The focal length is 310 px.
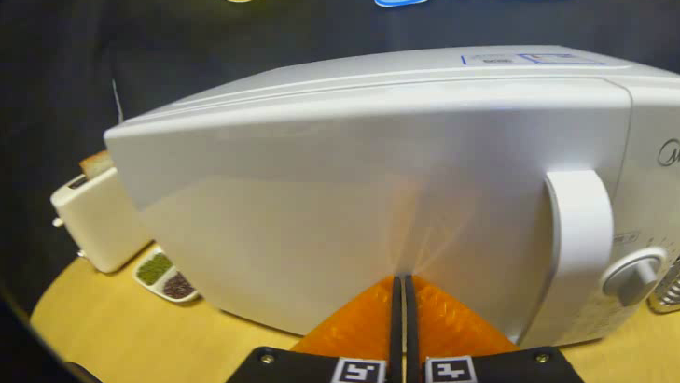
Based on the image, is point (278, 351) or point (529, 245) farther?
point (529, 245)

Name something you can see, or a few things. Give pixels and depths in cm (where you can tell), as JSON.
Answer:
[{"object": "white toaster", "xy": [94, 215]}, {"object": "round silver knob", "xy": [631, 276], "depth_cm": 9.4}, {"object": "wooden table", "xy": [120, 341]}, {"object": "white microwave", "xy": [400, 182], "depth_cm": 11.1}]

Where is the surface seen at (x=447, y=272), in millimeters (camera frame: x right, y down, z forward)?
(48, 45, 134)

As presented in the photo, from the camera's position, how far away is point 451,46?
43.4 cm

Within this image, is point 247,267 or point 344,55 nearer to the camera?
point 247,267

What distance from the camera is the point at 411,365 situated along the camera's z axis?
77 millimetres

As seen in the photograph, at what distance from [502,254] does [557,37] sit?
1.528ft

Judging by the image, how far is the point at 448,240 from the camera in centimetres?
12.1

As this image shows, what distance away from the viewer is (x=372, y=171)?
4.40 inches

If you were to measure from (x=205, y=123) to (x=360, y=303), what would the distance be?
0.367 ft

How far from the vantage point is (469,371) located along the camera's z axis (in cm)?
6.4

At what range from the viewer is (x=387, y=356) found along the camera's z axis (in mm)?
84

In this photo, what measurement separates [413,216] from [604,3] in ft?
1.732

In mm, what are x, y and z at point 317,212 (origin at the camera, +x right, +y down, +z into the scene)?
(-10, 11, 135)

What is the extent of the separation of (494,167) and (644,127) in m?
0.061

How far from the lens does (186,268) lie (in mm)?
244

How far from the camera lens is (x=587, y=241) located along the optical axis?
7.4 cm
